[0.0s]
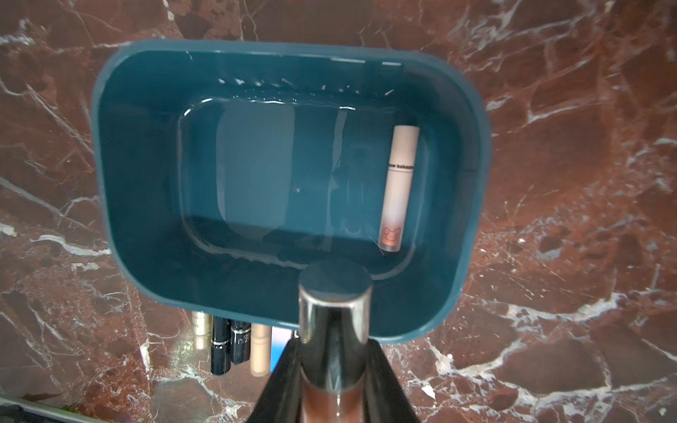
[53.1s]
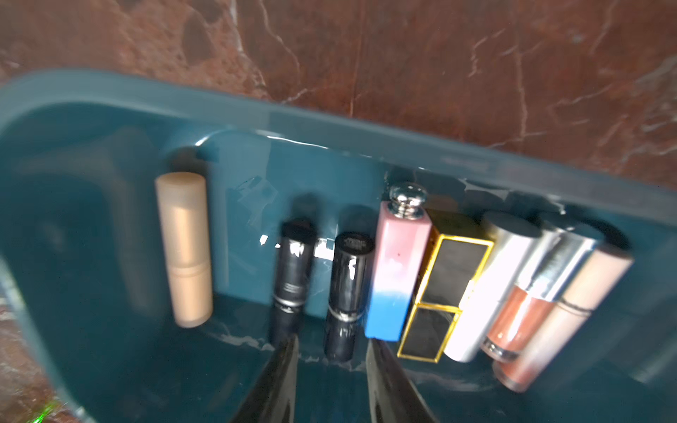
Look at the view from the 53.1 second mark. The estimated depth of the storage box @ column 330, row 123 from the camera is 4.4 cm.
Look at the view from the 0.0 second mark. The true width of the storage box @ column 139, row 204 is 16.5 cm.
